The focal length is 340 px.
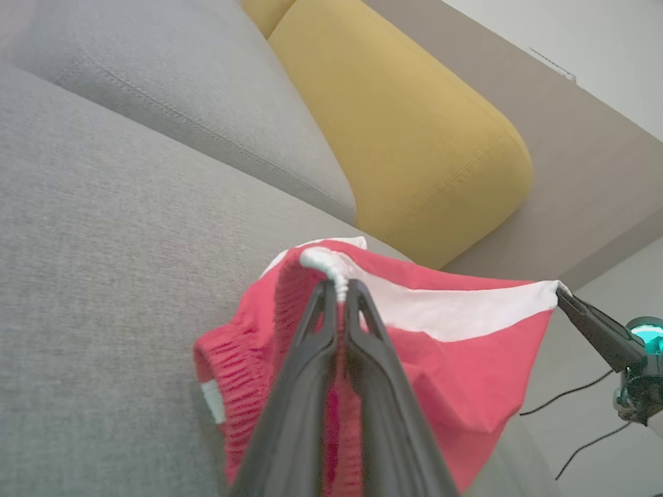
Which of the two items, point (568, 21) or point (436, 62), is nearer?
point (436, 62)

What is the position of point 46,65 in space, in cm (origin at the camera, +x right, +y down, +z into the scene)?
(-31.2, -20.1, 36.9)

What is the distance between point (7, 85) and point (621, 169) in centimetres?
101.4

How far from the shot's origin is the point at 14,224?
0.141 metres

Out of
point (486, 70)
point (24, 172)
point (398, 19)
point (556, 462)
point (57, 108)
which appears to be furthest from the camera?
point (398, 19)

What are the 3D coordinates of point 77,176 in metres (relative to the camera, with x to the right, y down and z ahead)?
(-0.138, -0.039, 0.185)

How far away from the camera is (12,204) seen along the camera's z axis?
0.147 meters

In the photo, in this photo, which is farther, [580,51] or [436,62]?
[580,51]

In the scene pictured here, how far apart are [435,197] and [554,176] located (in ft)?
1.223

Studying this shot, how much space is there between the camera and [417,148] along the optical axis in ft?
2.436

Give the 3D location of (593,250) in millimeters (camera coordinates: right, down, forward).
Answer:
(591, 5, 737)

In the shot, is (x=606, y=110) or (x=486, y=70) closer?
(x=606, y=110)

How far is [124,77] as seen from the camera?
0.396 m

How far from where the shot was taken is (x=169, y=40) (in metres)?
0.497

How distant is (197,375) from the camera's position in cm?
14.7

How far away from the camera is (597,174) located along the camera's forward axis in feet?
2.539

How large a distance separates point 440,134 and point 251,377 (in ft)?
2.314

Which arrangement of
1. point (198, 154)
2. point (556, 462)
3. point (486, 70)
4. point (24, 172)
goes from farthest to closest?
point (486, 70)
point (556, 462)
point (198, 154)
point (24, 172)

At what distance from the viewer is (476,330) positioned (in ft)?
0.759

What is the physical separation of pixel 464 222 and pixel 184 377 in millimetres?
742

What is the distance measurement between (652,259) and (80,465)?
3.970 feet

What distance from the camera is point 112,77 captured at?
0.387 m

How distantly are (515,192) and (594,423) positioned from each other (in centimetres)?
65.2
